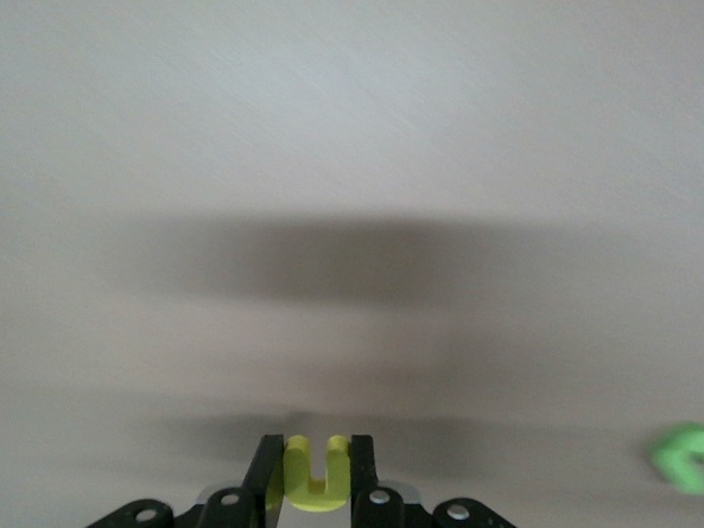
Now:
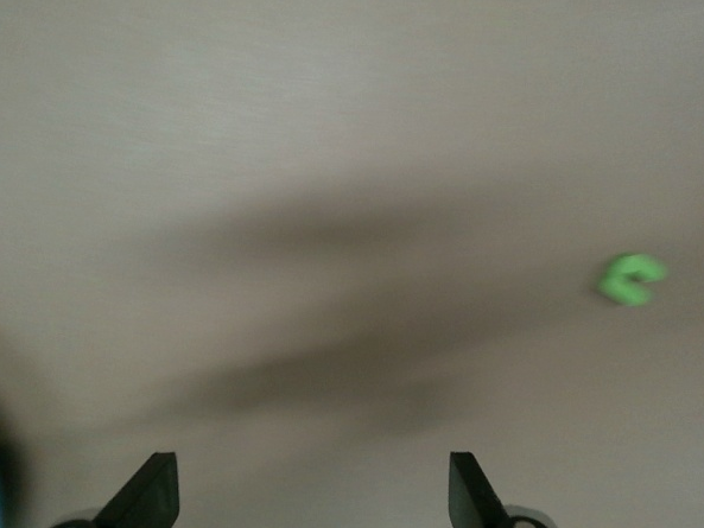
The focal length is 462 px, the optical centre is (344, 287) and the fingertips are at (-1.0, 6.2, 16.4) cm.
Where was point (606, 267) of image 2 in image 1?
[668, 434]
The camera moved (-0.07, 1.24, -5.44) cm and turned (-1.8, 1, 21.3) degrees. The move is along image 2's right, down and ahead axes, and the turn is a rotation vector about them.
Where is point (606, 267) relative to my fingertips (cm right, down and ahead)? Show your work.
In image 1: (668, 434)
Lens distortion: small
Corrected for the turn = (668, 434) rotated by (1.8, -1, -21.3) degrees = (683, 293)
Disparity in x = 683 − 606 = 77 px
Pixels from centre = 683 − 344 = 339 px
Depth = (focal length × move right − pixels from centre × move ahead) / disparity = (462 × (-0.07) − 339 × (-5.44)) / 77 = (-32.34 − (-1844.16)) / 77 = 1811.82 / 77 = 23.5 cm
Right of the camera ≈ 13.5 cm
Down from the camera ≈ -1.0 cm
From the fingertips = (right, down, depth) − fingertips = (13.5, -1.0, 23.5) − (-1.0, 6.2, 16.4) = (14.5, -7.2, 7.1) cm
Would the fingertips close on that exact spot? no
